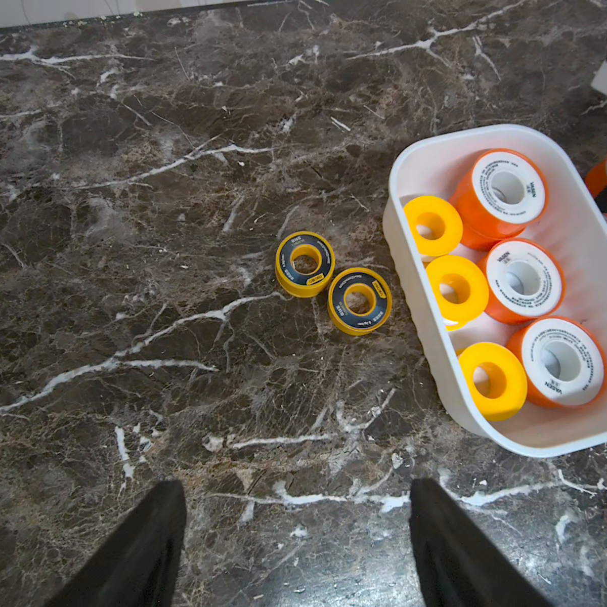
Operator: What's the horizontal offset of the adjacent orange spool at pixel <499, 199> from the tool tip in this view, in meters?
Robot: My estimate is 0.179 m right.
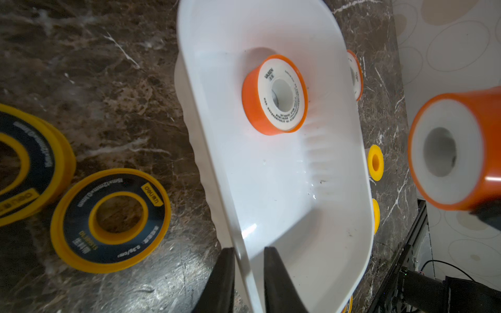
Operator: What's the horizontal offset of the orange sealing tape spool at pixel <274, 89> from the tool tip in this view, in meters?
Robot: My estimate is 0.026 m right.
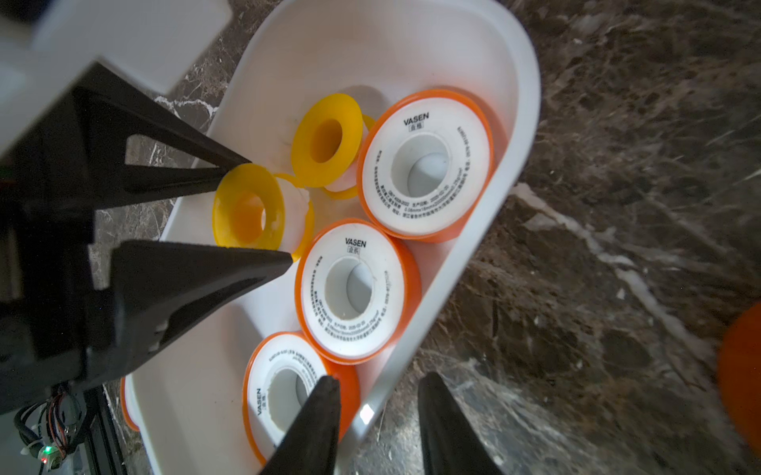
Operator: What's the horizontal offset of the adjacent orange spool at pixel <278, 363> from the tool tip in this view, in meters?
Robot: My estimate is 0.062 m left.
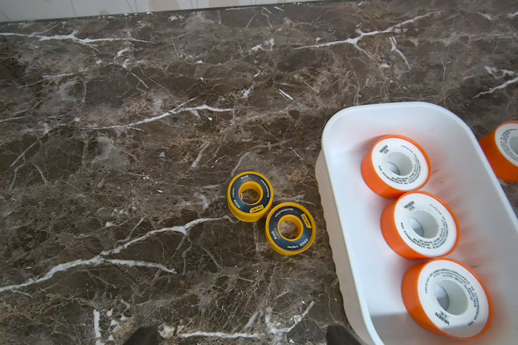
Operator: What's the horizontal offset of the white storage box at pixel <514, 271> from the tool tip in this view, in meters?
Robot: My estimate is 0.253 m right.
